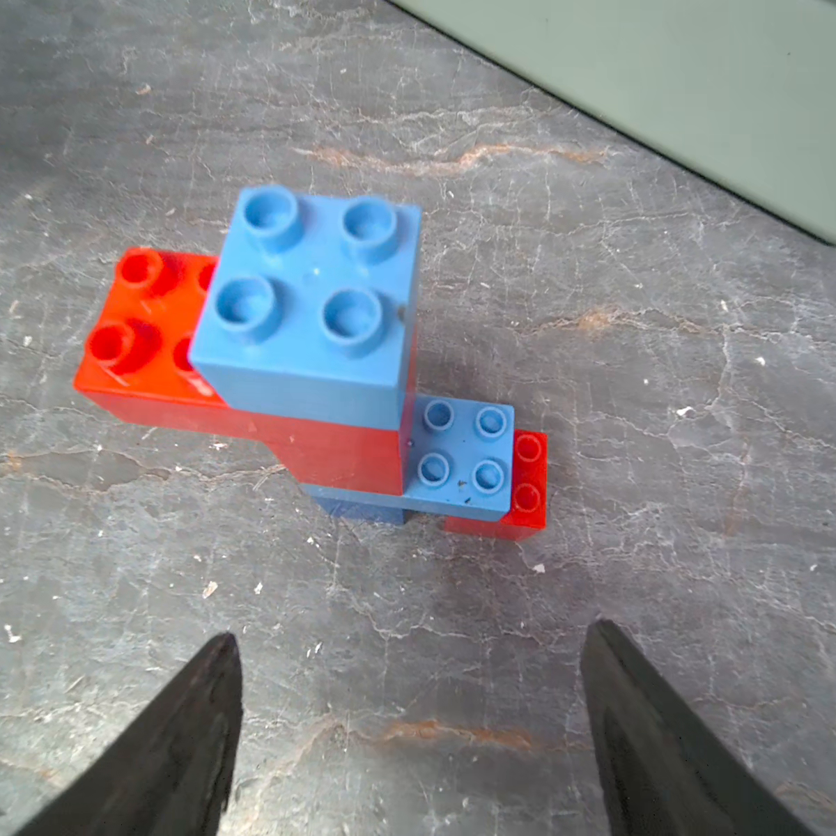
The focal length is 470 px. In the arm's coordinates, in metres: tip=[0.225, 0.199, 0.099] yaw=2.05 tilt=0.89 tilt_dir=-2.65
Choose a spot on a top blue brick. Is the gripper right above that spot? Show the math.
Top blue brick: pixel (303, 338)
Where the gripper would land: (410, 654)
Error right in the image: about -0.017 m
Error up in the image: about 0.044 m
Image right, in the arm's axes = (cos(yaw), sin(yaw)) = (cos(2.05), sin(2.05)) = (-0.461, 0.887)
Image up, in the arm's axes = (-sin(yaw), cos(yaw)) = (-0.887, -0.461)
Move = error right * image right + error up * image up = -0.017 * (-0.461, 0.887) + 0.044 * (-0.887, -0.461) = (-0.031, -0.035) m
Target = tip + move = (0.225, 0.199) + (-0.031, -0.035) = (0.194, 0.164) m
Length of the move = sqrt((-0.031)^2 + (-0.035)^2) = 0.047 m
Lined up (within 0.02 m)? 0.047 >= 0.02, so no
